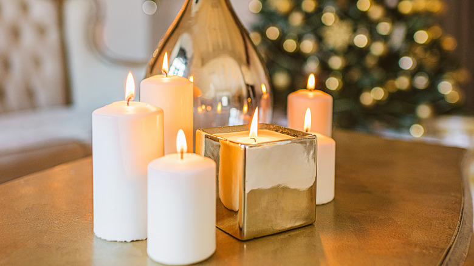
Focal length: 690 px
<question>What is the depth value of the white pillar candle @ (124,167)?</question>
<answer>68.3 cm</answer>
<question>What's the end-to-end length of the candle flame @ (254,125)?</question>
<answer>3.3 cm</answer>
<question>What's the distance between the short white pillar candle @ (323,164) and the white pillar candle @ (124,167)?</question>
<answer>25.3 cm</answer>
